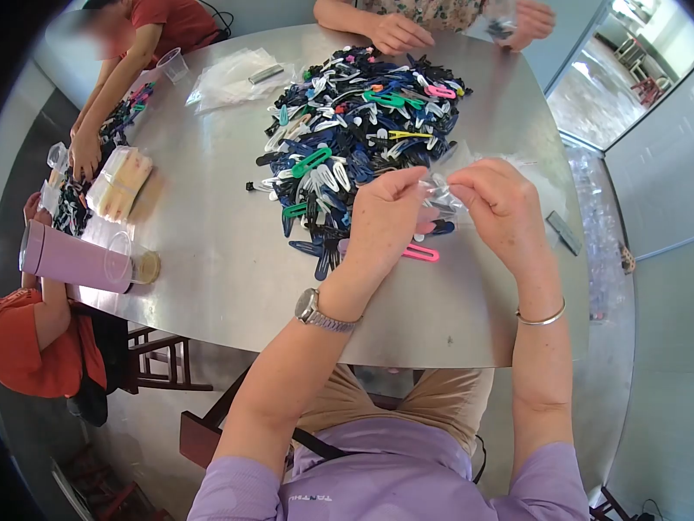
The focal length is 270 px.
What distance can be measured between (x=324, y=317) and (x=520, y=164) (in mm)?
346

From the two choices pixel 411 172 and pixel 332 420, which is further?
pixel 332 420

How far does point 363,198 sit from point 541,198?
276mm

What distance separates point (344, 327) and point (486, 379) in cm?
35.7

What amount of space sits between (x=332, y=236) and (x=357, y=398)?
32.6 centimetres

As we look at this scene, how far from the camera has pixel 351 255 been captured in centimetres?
23.4

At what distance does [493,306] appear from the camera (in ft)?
1.098

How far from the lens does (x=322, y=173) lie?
0.324m

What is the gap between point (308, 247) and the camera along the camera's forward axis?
0.324 m

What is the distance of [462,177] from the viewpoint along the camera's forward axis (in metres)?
0.214

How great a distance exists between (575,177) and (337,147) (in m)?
0.749

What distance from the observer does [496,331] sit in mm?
327

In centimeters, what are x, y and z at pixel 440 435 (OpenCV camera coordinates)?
(14.6, 28.6, 34.7)

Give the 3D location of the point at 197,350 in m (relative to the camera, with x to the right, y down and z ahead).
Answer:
(-0.761, 0.430, 1.120)

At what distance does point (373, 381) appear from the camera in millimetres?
1005

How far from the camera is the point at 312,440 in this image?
1.197 ft

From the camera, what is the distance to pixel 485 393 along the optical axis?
16.54 inches

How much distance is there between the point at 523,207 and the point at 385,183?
0.413ft

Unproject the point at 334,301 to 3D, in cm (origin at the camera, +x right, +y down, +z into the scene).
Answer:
(-1.1, 3.5, 23.1)

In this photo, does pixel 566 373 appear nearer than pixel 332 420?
Yes
